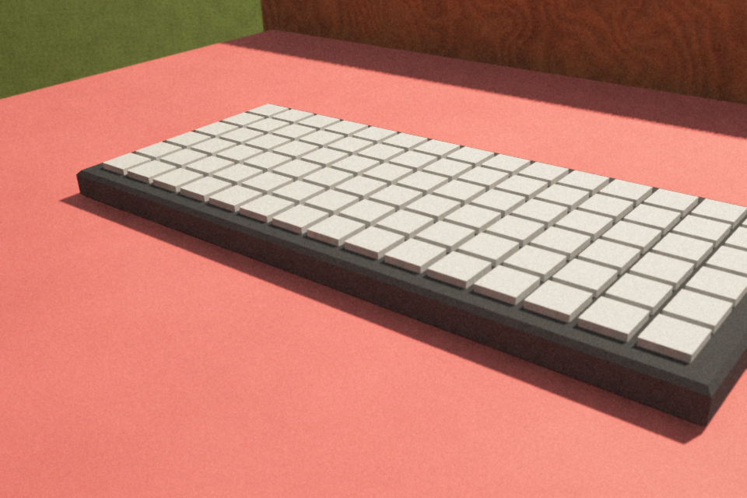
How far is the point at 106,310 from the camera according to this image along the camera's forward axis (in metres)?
0.307

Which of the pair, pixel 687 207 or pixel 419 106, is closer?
pixel 687 207

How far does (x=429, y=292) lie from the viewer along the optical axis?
11.12 inches

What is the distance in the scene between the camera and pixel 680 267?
0.284 m

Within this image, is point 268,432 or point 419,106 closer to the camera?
point 268,432

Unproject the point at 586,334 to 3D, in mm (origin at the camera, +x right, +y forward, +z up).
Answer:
(65, 255, -26)

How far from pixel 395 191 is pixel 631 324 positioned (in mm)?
130

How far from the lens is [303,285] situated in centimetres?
31.8

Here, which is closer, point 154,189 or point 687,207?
point 687,207

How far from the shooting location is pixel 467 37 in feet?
1.987

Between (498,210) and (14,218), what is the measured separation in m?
0.222

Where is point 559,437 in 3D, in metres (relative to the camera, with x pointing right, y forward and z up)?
(0.052, 0.234, -0.053)

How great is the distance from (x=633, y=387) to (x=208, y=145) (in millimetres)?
251

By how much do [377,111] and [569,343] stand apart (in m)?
0.287

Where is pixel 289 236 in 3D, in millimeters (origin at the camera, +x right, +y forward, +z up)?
(-32, 325, 5)

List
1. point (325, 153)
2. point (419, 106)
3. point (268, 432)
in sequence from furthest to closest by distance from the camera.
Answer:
point (419, 106) > point (325, 153) > point (268, 432)

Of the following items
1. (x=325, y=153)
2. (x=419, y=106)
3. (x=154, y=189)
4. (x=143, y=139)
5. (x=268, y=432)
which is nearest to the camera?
(x=268, y=432)

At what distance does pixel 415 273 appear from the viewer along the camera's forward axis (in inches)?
11.56

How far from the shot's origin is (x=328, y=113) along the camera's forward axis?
20.14 inches

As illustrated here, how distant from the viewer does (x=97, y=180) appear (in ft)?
1.282

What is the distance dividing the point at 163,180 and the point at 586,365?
0.211m

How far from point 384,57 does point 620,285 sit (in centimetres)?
39.4

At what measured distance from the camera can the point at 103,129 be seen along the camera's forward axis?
50.0 centimetres
